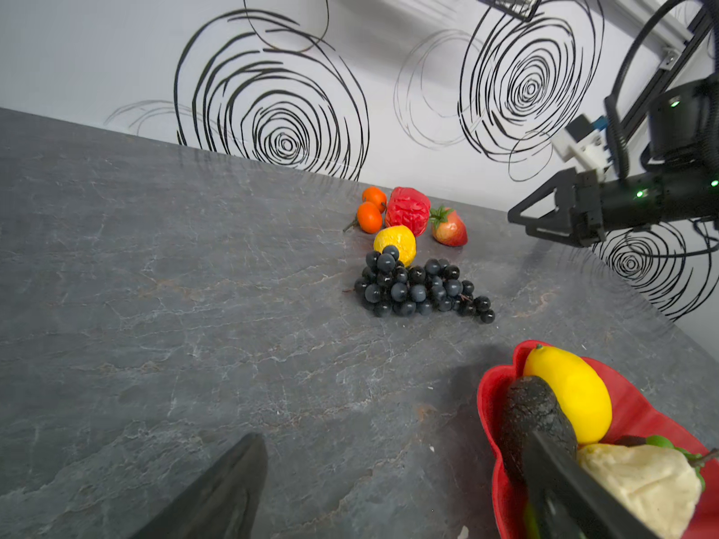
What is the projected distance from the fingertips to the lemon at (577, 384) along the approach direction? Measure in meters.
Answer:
0.12
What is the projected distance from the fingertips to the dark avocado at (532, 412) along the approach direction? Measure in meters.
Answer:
0.09
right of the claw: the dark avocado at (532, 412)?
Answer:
Yes.
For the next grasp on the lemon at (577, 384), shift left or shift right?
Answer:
right
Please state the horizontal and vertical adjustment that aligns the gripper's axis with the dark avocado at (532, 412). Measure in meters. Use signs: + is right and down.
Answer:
[0.10, 0.10]
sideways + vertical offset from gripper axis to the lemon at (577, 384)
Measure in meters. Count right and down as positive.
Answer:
[0.15, 0.11]
